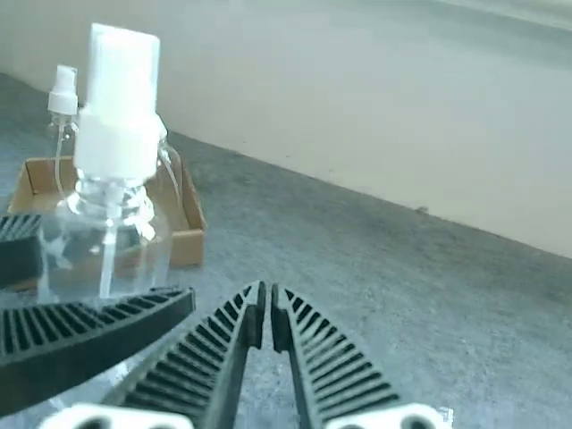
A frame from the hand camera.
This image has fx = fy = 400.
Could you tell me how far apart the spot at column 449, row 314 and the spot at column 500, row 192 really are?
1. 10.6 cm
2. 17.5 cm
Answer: 2.
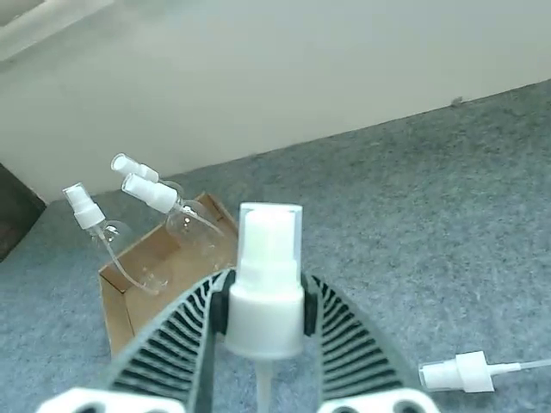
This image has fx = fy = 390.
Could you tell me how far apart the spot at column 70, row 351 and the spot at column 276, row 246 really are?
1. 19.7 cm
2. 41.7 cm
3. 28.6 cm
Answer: 2.
